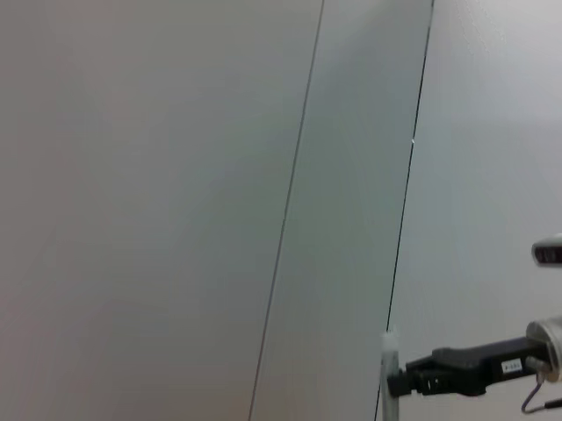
**Question:** Say the depth of the spot at (x=225, y=246). Measure in m.
**Answer:** 0.579 m

**Question:** Which one is farther, camera-wise: the spot at (x=143, y=260) or the spot at (x=436, y=33)?
**Answer:** the spot at (x=436, y=33)

**Question:** Give me the difference in range between the spot at (x=486, y=89) and the spot at (x=327, y=99), the first being farther. Measure in m.
**Answer:** 0.229 m

